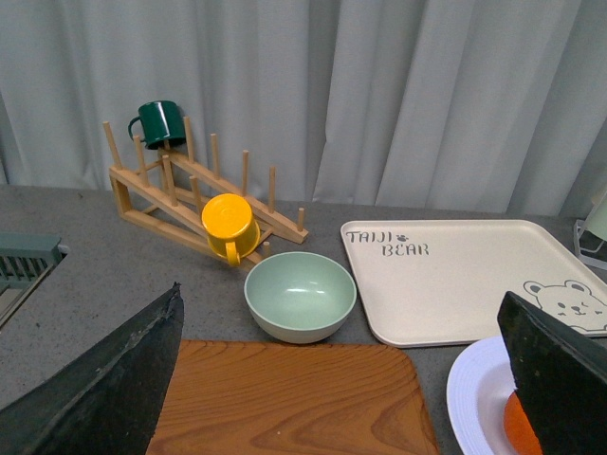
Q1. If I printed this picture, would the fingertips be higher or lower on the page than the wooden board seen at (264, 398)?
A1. higher

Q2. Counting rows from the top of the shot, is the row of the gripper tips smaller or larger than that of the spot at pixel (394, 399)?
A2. smaller

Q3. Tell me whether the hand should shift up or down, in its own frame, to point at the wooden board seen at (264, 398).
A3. down

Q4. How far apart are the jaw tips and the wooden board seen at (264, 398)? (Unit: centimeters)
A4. 32.4 cm

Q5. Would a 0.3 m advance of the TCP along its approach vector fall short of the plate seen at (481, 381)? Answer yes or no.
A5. no

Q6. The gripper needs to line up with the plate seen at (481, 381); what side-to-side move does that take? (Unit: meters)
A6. 0.181 m right

